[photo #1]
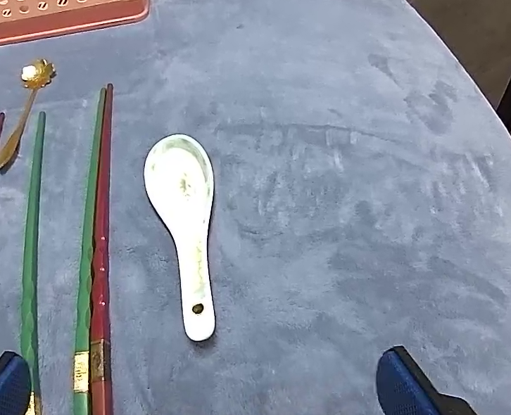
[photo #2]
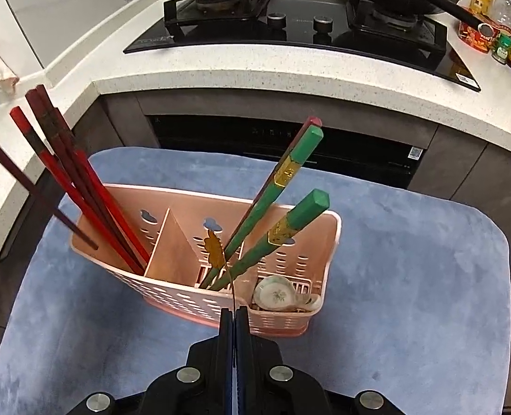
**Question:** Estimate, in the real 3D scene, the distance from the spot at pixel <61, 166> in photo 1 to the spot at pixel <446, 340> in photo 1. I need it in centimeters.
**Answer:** Close to 24.4 centimetres.

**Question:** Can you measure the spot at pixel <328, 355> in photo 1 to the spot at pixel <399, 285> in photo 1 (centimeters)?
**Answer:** Somewhere around 5.6 centimetres.

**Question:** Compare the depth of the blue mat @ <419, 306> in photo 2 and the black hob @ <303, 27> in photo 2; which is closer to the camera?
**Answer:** The blue mat is closest.

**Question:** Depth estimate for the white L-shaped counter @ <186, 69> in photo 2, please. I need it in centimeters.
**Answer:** It's about 46.2 centimetres away.

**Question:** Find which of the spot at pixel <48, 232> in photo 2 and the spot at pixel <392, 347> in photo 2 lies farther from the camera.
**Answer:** It's the spot at pixel <48, 232> in photo 2.

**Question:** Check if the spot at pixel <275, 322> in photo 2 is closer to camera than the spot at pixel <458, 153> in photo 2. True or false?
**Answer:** True

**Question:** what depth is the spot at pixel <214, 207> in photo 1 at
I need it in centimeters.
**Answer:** It's 24.0 centimetres away.

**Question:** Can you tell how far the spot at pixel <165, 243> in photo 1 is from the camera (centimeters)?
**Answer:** The spot at pixel <165, 243> in photo 1 sits about 22.4 centimetres away.

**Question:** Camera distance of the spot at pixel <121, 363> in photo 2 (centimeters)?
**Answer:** I'd estimate 26.3 centimetres.

